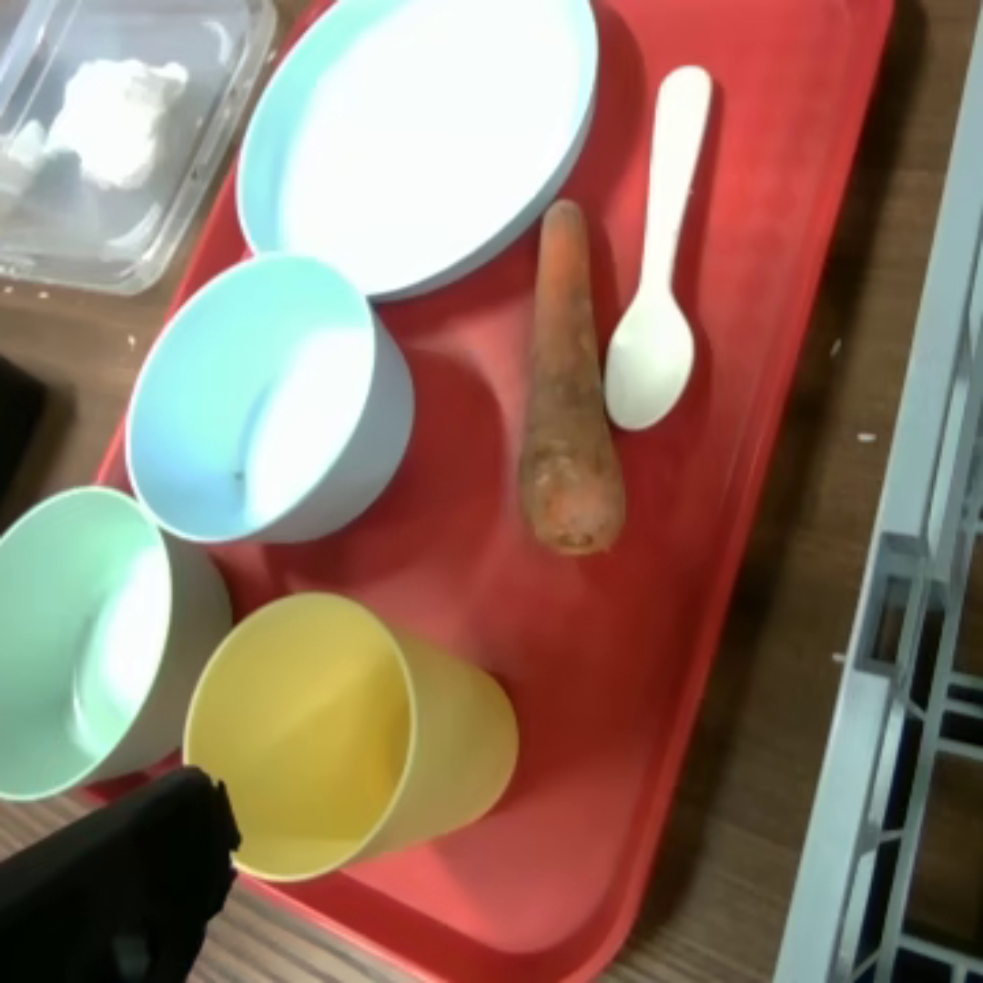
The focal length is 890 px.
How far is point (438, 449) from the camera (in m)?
0.35
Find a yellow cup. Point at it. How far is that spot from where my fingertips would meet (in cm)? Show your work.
Where the fingertips would meet: pixel (611, 814), depth ~ 9.5 cm
Yellow cup: pixel (353, 727), depth ~ 29.7 cm
Forward = object depth - fingertip depth = 29.7 - 9.5 = 20.2 cm
Right of the fingertips ~ -8.7 cm
Down from the fingertips ~ 4.5 cm
Total distance = sqrt(forward**2 + right**2 + down**2) = sqrt(20.2**2 + (-8.7)**2 + 4.5**2) = 22.4 cm
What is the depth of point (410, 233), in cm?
39.3
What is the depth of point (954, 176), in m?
0.20
